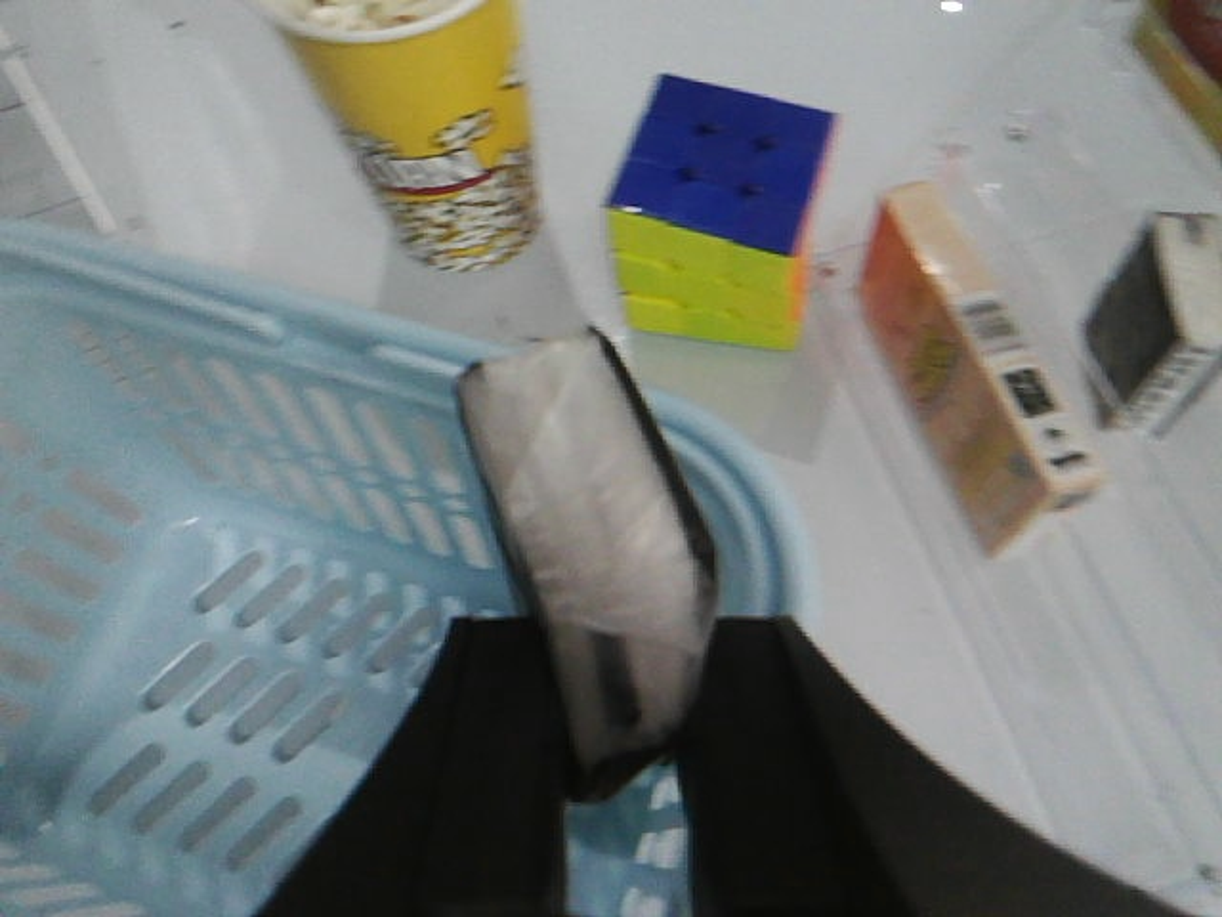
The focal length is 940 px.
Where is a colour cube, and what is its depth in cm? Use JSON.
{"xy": [711, 201], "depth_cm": 42.5}
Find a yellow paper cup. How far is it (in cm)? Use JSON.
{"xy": [426, 94], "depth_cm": 39.0}
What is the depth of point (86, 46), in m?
0.615
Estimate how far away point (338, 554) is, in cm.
44.5
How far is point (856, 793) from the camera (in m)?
0.079
